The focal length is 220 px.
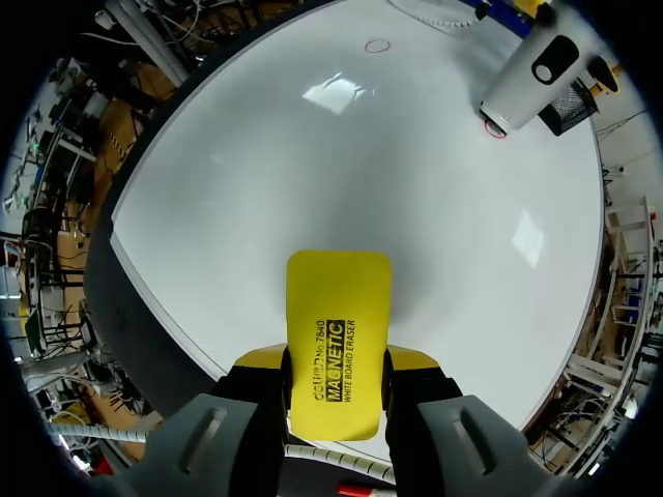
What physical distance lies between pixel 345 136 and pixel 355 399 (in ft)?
0.582

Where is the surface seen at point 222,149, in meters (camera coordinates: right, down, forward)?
(-0.103, -0.094, 0.161)

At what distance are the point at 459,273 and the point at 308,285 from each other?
0.118 metres

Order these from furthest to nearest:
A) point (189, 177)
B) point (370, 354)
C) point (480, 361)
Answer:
point (189, 177) > point (480, 361) > point (370, 354)

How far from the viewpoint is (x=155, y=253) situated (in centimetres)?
15.7

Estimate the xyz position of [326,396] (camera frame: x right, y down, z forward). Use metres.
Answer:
(-0.005, 0.066, 0.085)

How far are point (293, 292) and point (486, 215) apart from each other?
0.528ft

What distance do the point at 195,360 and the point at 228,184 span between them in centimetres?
15.8

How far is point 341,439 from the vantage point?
0.081 m

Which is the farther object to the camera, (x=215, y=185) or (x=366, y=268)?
(x=215, y=185)

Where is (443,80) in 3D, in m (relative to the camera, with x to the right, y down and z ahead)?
(0.116, -0.188, 0.160)

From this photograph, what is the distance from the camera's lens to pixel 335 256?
0.309ft

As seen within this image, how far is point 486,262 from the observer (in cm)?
14.6

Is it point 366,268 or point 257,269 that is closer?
point 366,268

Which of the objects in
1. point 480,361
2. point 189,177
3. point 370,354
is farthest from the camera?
point 189,177

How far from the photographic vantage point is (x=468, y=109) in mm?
156

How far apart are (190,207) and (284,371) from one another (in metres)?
0.160

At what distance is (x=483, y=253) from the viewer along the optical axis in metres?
0.147

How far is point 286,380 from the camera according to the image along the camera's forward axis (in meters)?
0.082

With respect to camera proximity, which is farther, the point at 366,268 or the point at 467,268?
the point at 467,268

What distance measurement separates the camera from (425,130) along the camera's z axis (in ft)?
0.511

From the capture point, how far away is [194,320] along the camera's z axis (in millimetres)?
151

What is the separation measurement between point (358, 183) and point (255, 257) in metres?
0.093
